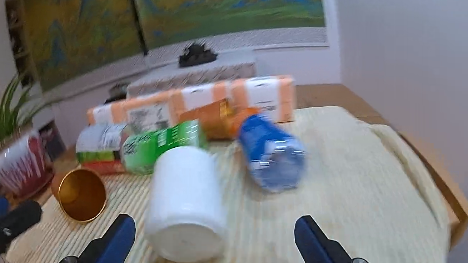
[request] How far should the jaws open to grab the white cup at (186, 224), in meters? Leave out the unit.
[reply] 0.061
